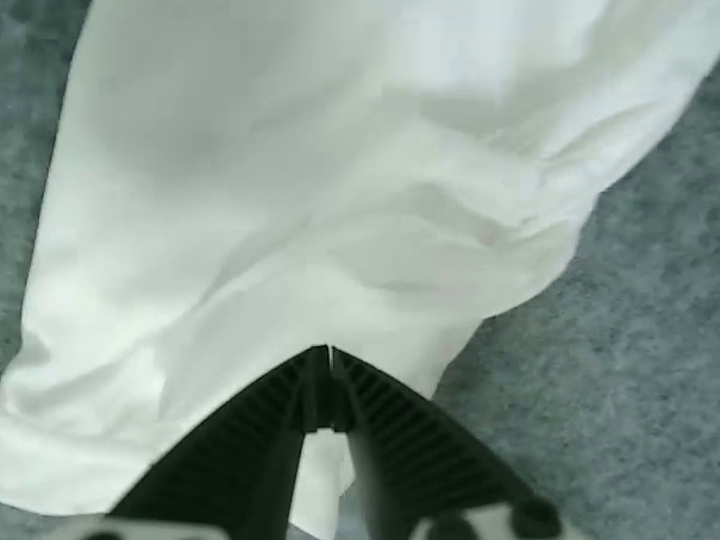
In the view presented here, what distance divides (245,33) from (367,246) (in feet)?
0.21

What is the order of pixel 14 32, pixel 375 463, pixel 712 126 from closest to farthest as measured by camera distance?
pixel 375 463, pixel 14 32, pixel 712 126

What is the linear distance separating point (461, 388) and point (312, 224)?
0.271 feet

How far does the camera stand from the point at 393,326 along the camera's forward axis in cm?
16.7

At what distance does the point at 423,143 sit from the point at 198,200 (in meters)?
0.06

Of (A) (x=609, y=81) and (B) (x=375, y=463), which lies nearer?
(B) (x=375, y=463)

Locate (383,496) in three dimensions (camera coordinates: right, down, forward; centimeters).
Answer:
(0.4, 3.7, 8.7)

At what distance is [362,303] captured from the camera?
16.2cm

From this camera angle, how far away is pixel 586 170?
0.492ft

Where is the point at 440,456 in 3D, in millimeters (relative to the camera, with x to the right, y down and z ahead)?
(14, 32, 93)

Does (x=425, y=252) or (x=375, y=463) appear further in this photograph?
(x=425, y=252)

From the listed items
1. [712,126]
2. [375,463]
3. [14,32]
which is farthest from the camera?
[712,126]

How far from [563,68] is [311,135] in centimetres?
6.6

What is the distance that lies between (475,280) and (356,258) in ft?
0.12

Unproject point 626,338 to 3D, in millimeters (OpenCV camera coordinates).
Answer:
(90, 23, 183)

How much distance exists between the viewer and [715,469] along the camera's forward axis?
20.2 cm

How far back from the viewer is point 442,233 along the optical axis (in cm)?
15.6

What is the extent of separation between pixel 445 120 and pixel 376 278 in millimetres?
49

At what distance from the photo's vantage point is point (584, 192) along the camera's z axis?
0.502ft

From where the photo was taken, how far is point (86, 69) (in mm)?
129

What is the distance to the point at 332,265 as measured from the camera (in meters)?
0.16

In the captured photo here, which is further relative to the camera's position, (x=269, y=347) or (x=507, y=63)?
(x=269, y=347)

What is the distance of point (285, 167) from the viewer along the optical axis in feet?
0.47
